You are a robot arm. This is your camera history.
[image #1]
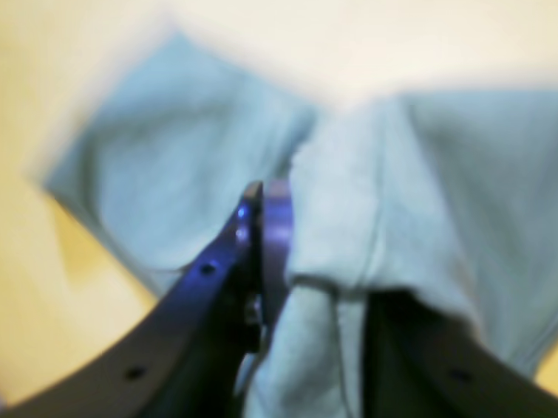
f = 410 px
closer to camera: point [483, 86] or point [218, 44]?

point [483, 86]

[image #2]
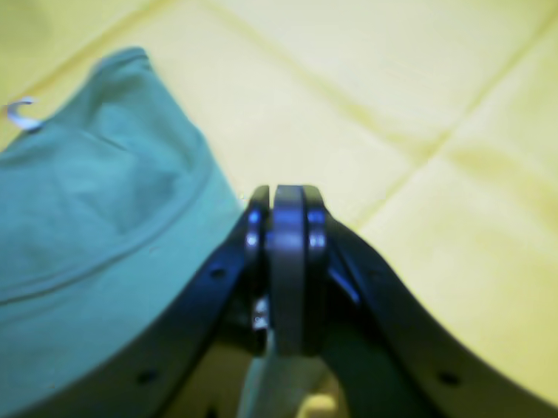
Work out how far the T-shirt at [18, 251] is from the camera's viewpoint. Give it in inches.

9.1

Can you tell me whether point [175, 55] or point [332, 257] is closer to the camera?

point [332, 257]

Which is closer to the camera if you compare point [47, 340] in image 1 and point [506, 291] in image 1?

point [506, 291] in image 1

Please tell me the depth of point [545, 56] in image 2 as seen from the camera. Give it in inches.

11.6

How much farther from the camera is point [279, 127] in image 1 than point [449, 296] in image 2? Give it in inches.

2.0

